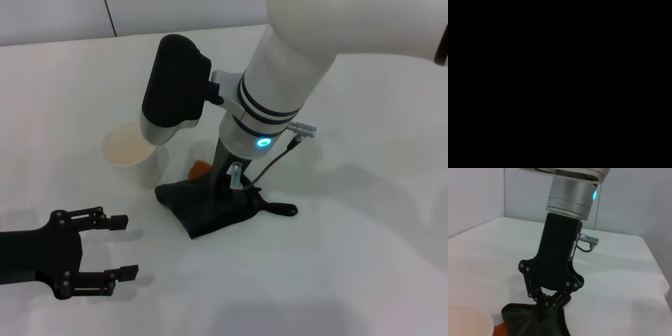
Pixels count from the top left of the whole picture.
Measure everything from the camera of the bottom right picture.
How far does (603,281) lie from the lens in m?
0.476

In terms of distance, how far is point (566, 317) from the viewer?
1.151ft

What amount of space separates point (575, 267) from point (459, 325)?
1.106 ft

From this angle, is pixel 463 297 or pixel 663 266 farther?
pixel 663 266

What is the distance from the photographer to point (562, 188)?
249 mm

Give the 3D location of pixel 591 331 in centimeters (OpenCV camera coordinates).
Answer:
(5.1, 12.0, 32.8)

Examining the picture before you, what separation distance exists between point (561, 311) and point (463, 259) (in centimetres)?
29.1

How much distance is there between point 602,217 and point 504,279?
0.528 m

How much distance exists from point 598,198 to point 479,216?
1.448 feet

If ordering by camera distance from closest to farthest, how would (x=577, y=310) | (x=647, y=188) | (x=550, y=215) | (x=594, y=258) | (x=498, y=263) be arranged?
(x=550, y=215) < (x=577, y=310) < (x=498, y=263) < (x=594, y=258) < (x=647, y=188)

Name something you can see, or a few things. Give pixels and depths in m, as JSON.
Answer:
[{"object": "cloth", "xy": [532, 322], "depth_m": 0.309}]

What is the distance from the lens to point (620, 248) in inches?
27.00

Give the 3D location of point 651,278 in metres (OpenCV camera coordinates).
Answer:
(0.224, 0.061, 0.512)

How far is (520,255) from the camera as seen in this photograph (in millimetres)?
563

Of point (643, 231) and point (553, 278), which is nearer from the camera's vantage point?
point (553, 278)

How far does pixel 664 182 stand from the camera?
0.747 metres

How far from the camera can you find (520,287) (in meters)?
0.419

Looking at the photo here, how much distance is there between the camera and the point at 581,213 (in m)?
0.254
